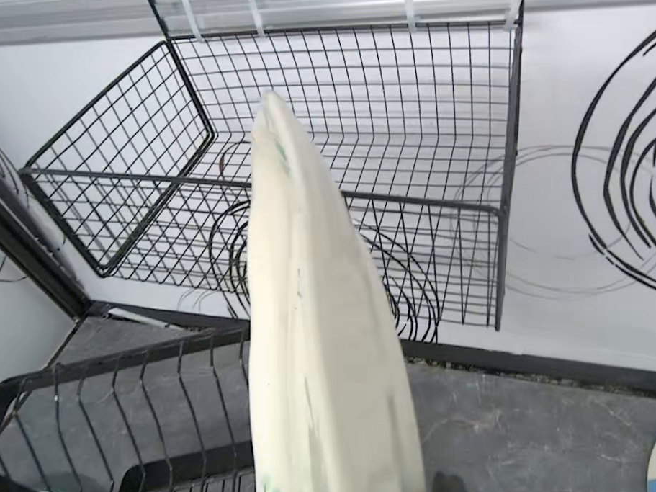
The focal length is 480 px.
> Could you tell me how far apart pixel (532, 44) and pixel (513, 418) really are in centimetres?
Just about 36.7cm.
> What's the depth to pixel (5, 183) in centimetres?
Roughly 73.6cm.
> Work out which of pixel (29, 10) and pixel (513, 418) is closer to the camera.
Pretty sure it's pixel (29, 10).
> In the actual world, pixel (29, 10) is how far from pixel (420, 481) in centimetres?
About 47.1cm.
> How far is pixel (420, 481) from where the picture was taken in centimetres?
The camera is 8.0cm from pixel (420, 481).
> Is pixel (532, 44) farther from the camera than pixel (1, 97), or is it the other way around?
Pixel (1, 97) is further away.
